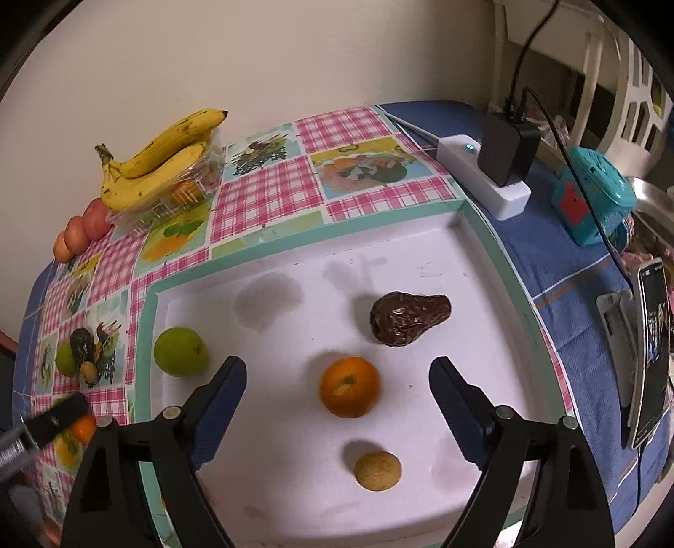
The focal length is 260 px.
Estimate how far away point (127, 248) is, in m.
0.28
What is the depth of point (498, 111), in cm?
32.3
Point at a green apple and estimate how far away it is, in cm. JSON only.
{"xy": [181, 352], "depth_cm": 15.4}
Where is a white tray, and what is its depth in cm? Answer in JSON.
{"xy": [421, 253], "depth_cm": 19.5}
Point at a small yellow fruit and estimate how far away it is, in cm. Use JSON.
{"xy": [377, 470], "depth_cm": 11.3}
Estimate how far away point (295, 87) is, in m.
0.31
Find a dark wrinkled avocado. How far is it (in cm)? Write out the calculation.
Pixel: (407, 318)
Edge pixels: (410, 294), (410, 343)
Apparent size = 343 − 294 = 49 px
Physical size ≈ 2.9 cm
Depth = focal length × physical size ÷ apparent size = 260 × 2.9 ÷ 49 = 15.4 cm
